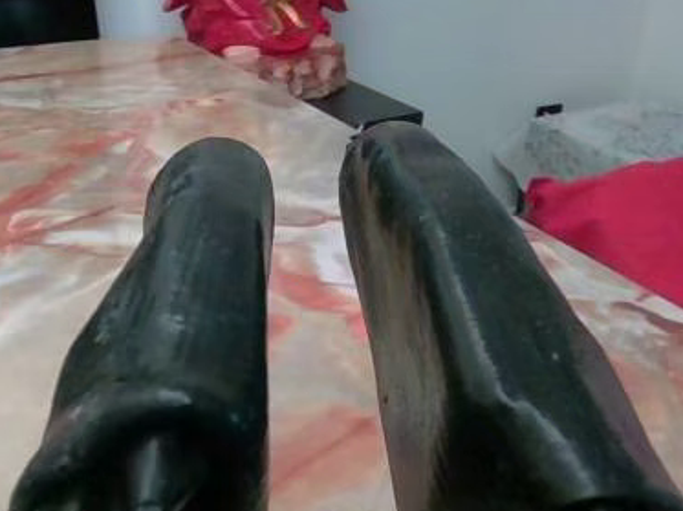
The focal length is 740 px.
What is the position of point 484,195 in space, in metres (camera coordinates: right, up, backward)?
(0.015, 0.006, -0.079)

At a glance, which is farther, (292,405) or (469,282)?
(292,405)

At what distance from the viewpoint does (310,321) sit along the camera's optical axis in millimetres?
294

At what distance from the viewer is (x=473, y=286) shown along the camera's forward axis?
0.067 meters

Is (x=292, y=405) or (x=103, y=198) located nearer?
(x=292, y=405)

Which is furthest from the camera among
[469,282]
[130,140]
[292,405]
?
[130,140]

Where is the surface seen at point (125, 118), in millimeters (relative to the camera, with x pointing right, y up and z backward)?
(-158, 99, -533)

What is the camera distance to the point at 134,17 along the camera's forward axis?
107.3 cm

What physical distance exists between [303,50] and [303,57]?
0.012m

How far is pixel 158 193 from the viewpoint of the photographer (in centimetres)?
8.2

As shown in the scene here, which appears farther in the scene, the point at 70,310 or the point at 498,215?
the point at 70,310

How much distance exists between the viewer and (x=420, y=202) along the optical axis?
0.249 ft

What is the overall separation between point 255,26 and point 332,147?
2.001 ft

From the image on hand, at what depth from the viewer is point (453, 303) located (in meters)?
0.066

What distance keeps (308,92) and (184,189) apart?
3.303ft

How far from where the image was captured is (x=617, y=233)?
629mm

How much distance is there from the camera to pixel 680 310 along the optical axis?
0.329m

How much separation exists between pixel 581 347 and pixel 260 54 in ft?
3.317

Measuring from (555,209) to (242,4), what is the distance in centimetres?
57.7

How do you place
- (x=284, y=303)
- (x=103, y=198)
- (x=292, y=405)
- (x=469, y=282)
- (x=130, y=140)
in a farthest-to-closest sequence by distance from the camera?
(x=130, y=140)
(x=103, y=198)
(x=284, y=303)
(x=292, y=405)
(x=469, y=282)

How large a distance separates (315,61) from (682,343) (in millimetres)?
837

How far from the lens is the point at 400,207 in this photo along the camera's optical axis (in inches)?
3.07

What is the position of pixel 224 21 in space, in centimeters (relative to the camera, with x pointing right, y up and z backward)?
(-16.3, 32.2, -102.4)
